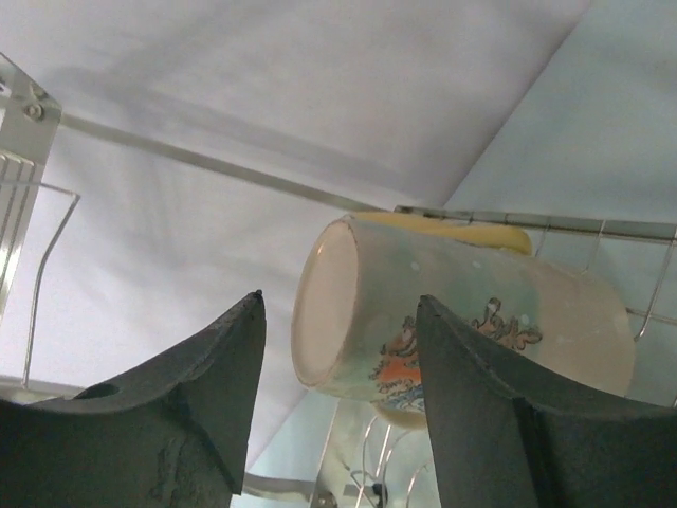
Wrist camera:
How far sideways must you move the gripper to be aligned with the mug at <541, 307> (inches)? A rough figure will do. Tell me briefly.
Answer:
Approximately 3 inches right.
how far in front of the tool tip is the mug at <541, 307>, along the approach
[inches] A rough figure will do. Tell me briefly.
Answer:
Approx. 1 inch.
